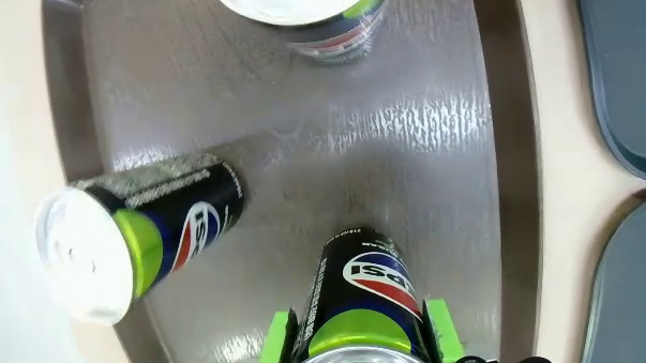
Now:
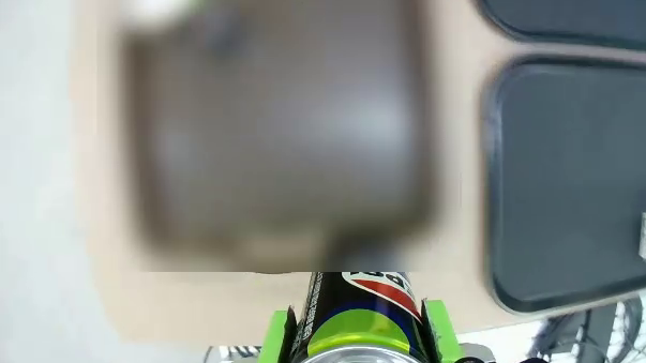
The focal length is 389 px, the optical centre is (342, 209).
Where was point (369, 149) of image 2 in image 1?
hidden
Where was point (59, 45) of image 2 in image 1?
[14, 180]
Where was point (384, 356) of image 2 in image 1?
moved
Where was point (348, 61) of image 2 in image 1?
[418, 233]
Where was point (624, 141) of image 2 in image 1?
out of view
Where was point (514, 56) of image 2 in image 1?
[636, 199]
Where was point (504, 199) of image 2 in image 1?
out of view
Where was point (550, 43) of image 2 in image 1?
out of view
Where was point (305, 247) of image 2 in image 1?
out of view
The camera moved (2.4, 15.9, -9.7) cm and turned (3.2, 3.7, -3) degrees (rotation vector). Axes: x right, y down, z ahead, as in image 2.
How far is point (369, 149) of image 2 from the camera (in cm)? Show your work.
Match in image 1: hidden, so can't triangulate
Depth ≈ 34.2 cm
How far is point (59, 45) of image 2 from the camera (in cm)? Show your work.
Match in image 1: (14, 180)
Lens distortion: too large to triangulate
Depth ≈ 32.8 cm
